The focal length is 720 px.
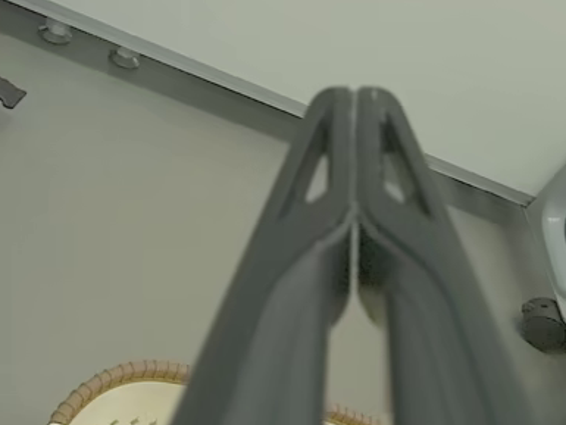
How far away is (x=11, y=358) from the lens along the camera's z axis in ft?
2.041

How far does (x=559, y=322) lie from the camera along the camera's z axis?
2.923 feet

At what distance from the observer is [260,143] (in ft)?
3.072

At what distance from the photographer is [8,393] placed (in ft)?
1.981

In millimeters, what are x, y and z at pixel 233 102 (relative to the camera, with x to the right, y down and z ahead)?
(-65, -147, 966)

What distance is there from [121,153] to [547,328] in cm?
54.8

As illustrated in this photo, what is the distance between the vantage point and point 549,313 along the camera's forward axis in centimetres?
89.8

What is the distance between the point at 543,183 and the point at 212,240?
18.67 inches

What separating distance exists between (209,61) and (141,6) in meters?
0.102

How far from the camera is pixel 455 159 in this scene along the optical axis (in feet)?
3.119

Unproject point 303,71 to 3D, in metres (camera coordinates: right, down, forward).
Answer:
(0.026, -0.168, 0.858)

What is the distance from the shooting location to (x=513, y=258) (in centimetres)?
101.3

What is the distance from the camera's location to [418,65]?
85.0cm

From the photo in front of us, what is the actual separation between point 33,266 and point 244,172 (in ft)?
0.935

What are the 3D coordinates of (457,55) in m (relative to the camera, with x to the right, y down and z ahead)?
(0.211, -0.186, 0.839)

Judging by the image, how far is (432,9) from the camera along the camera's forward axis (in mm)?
795
